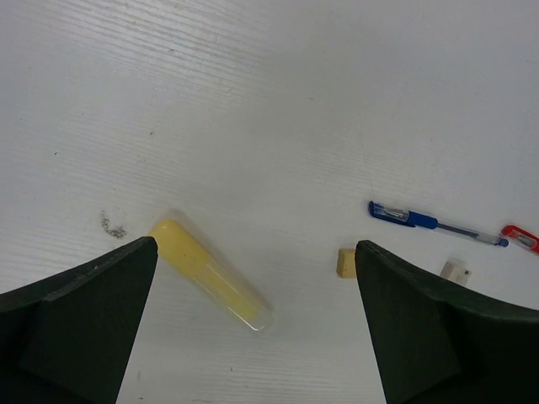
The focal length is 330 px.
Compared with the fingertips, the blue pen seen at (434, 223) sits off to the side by 147 mm to the right.
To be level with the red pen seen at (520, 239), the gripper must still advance 89 mm.
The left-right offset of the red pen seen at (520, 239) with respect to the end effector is 242 mm to the right.
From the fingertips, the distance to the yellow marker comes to 101 mm.
